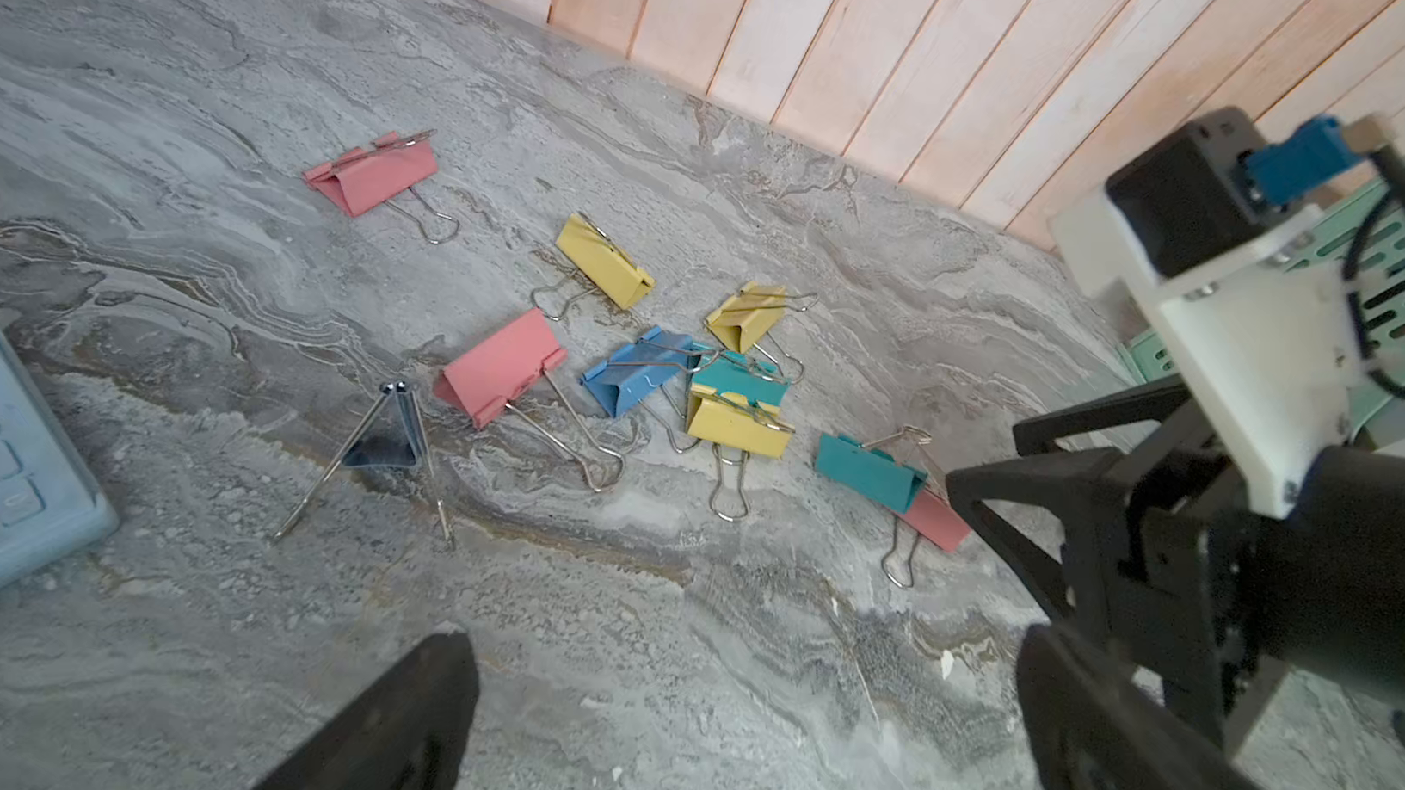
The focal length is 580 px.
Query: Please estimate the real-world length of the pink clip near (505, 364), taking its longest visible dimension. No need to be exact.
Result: approximately 5 centimeters
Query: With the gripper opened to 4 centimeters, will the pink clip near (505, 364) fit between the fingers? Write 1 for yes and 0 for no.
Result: 1
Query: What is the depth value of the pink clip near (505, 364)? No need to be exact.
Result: approximately 24 centimeters
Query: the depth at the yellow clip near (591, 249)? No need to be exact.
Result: approximately 30 centimeters
